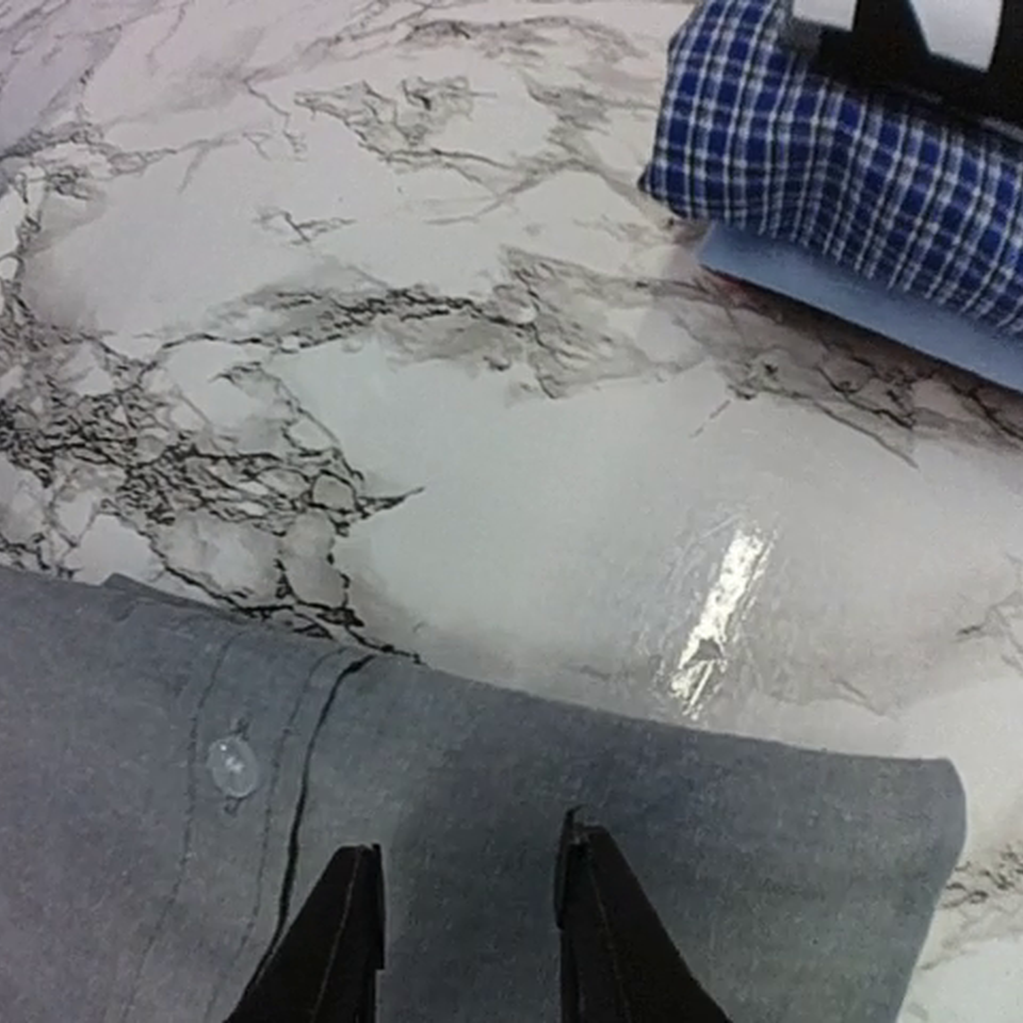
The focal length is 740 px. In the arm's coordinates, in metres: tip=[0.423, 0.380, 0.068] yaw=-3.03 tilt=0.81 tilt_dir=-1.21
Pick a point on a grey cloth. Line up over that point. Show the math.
Grey cloth: pixel (56, 864)
Where the gripper would land: (487, 853)
Offset right in the image ~ -0.100 m
Offset up in the image ~ -0.013 m
Image right, in the arm's axes = (cos(yaw), sin(yaw)) = (cos(-3.03), sin(-3.03)) = (-0.994, -0.111)
Image up, in the arm's axes = (-sin(yaw), cos(yaw)) = (0.111, -0.994)
Move = offset right * image right + offset up * image up = -0.100 * (-0.994, -0.111) + (-0.013) * (0.111, -0.994) = (0.098, 0.024) m
New position = tip + move = (0.423, 0.380) + (0.098, 0.024) = (0.521, 0.404) m
Distance to move = sqrt(0.098**2 + 0.024**2) = 0.101 m
Lined up before the move (within 0.02 m)? 0.101 >= 0.02, so no
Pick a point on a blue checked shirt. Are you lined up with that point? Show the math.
Blue checked shirt: pixel (960, 218)
Where the gripper would land: (487, 853)
Offset right in the image ~ 0.088 m
Offset up in the image ~ 0.091 m
Image right, in the arm's axes = (cos(yaw), sin(yaw)) = (cos(-3.03), sin(-3.03)) = (-0.994, -0.111)
Image up, in the arm's axes = (-sin(yaw), cos(yaw)) = (0.111, -0.994)
Move = offset right * image right + offset up * image up = 0.088 * (-0.994, -0.111) + 0.091 * (0.111, -0.994) = (-0.077, -0.100) m
New position = tip + move = (0.423, 0.380) + (-0.077, -0.100) = (0.346, 0.280) m
Distance to move = sqrt((-0.077)**2 + (-0.100)**2) = 0.126 m
Lined up (within 0.02 m)? 0.126 >= 0.02, so no
